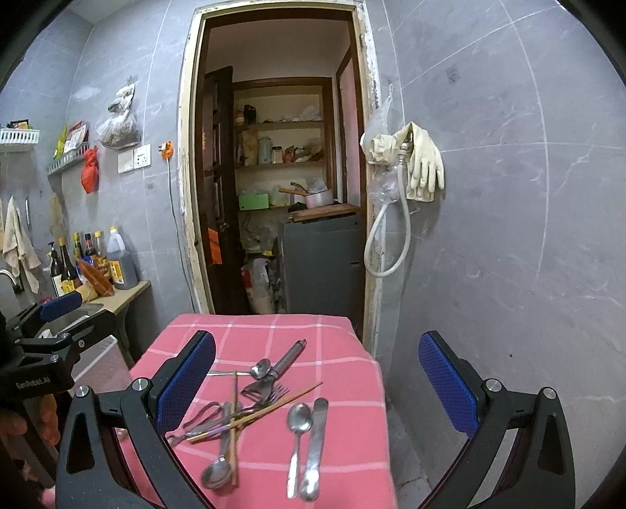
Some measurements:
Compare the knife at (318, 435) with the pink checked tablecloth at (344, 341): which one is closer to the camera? the knife
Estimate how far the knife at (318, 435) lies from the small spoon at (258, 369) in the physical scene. 17.4 cm
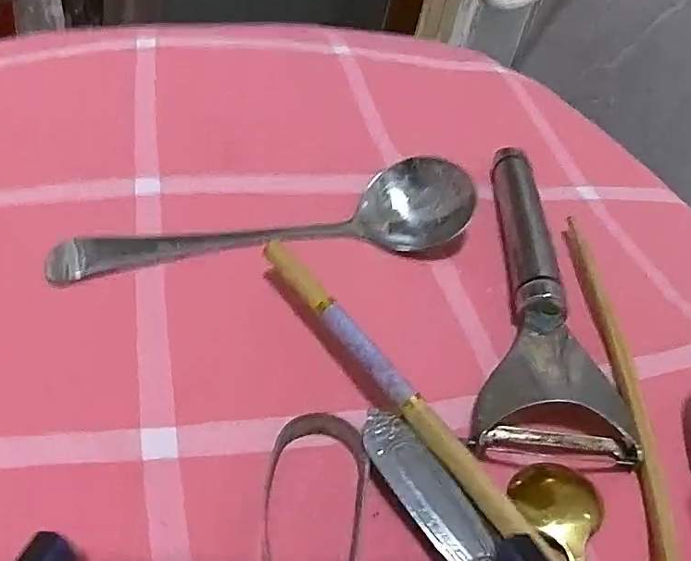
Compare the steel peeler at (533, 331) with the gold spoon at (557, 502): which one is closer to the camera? the gold spoon
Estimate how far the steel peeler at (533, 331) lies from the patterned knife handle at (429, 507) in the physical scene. 7.5 cm
